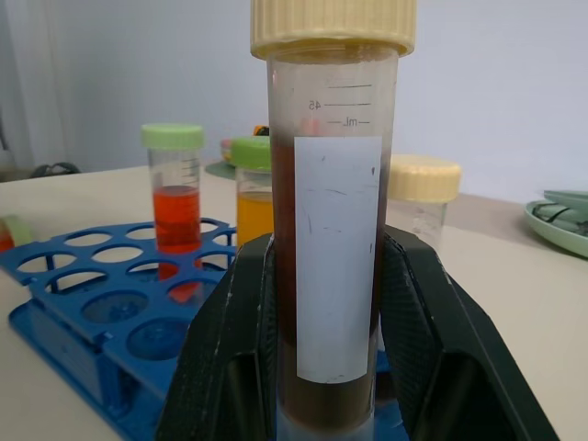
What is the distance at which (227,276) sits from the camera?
7.3 centimetres

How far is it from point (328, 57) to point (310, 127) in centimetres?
1.3

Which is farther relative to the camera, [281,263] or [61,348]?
[61,348]

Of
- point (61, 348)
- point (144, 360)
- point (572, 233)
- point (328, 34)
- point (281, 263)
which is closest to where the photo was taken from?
point (328, 34)

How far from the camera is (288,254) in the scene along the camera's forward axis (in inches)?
3.12

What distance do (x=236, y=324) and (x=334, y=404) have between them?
0.042m

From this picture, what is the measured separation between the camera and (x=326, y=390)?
85 millimetres

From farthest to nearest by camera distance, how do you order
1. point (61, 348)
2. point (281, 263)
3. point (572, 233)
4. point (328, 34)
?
point (572, 233) > point (61, 348) > point (281, 263) > point (328, 34)

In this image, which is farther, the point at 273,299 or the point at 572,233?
the point at 572,233

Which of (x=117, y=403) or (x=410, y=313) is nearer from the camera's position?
(x=410, y=313)

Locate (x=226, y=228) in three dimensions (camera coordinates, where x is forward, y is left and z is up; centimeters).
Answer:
(26.7, 4.7, -0.7)

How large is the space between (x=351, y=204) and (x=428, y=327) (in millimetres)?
27

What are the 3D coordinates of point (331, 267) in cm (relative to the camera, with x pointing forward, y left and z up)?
(7.6, -0.8, -1.0)

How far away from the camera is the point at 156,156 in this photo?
20.7cm

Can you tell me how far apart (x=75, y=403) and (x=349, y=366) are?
0.152 metres

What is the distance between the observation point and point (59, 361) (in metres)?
0.183

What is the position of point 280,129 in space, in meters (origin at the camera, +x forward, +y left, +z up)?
(0.074, 0.002, 0.018)

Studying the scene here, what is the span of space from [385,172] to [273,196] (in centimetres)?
2.5

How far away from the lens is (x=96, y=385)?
156mm

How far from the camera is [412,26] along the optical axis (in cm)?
6.7

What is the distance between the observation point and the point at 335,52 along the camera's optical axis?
66 millimetres

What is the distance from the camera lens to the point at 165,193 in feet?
0.703

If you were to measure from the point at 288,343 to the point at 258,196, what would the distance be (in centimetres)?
10.2
